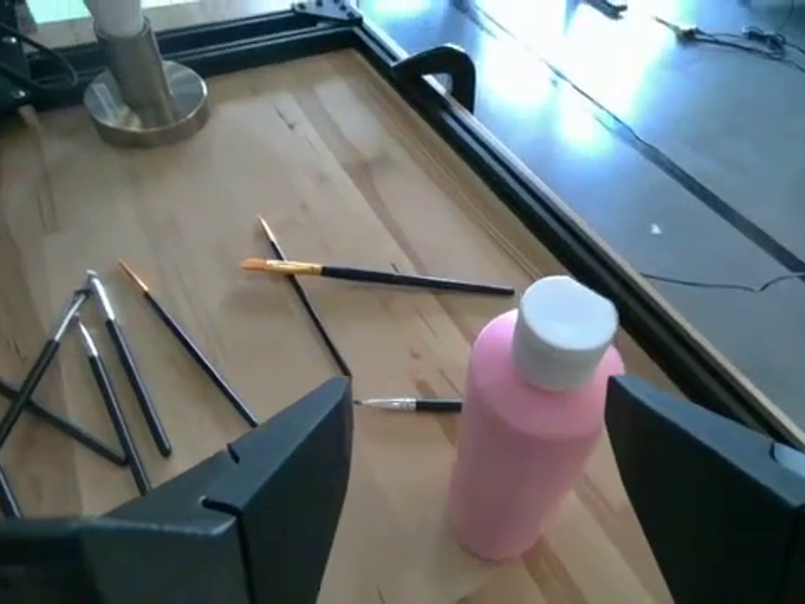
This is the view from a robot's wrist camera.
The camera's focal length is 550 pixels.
Q: Quick check: width of the white cap @ (567,317), in inches?
A: Roughly 1.0 inches.
Q: Give an estimate of the distance between the white cap @ (567,317) and the tall pink bottle @ (545,363). Measure in inches.
A: Roughly 0.5 inches.
Q: What depth would a depth sensor at the camera report for the tall pink bottle @ (545,363), in inches?
A: Roughly 5.9 inches.
